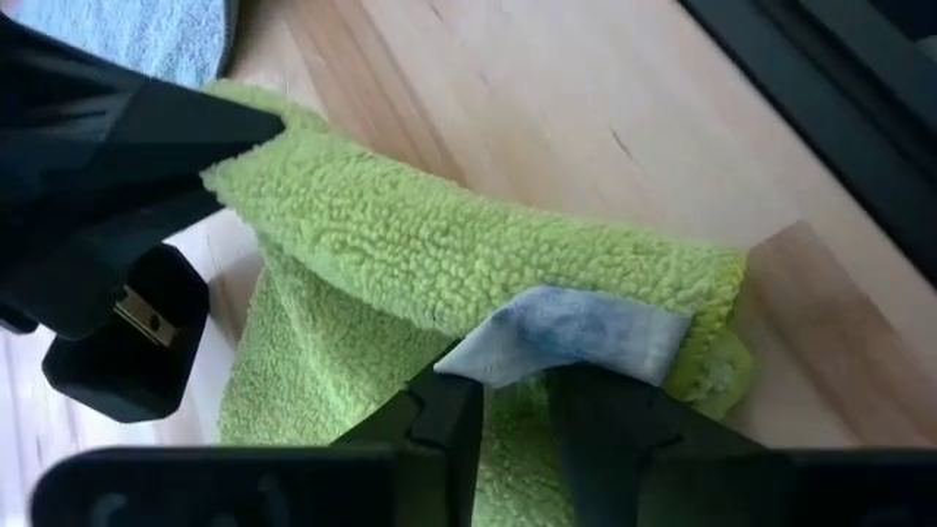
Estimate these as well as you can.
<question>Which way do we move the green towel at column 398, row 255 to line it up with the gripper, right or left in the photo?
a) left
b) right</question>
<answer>b)</answer>
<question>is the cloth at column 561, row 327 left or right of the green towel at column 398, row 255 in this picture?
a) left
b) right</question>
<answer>b)</answer>
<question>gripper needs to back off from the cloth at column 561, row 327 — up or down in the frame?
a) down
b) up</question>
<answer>a)</answer>
